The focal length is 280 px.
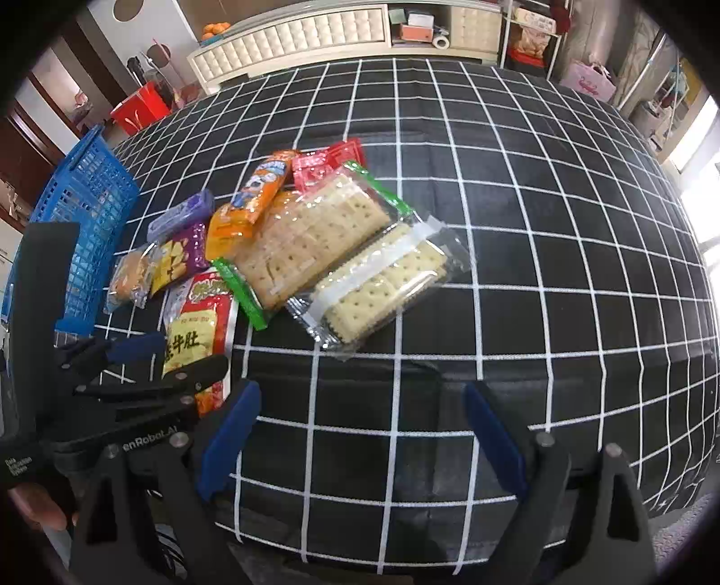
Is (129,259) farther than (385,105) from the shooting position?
No

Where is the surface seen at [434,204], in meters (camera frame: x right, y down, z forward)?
(0.055, -0.077, 0.193)

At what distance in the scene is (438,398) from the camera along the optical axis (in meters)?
0.151

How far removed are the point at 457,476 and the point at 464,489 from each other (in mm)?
11

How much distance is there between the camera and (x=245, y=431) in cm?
9.1

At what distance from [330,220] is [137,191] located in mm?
318

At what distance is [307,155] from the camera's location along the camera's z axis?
0.210 metres

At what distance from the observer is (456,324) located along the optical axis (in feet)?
0.537

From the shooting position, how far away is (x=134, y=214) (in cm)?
25.5

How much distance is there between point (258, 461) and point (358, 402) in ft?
0.264

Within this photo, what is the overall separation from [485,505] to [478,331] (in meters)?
0.113

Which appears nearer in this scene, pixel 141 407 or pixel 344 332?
pixel 141 407

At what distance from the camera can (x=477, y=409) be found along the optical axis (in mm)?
92

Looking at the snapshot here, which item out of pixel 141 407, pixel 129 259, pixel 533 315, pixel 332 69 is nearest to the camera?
pixel 141 407

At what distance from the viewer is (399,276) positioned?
0.534 feet

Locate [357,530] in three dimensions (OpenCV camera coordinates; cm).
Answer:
(-0.2, 14.0, 13.0)

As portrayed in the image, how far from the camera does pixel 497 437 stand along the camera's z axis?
7.5 centimetres

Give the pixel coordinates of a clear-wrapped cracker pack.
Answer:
[383, 288]
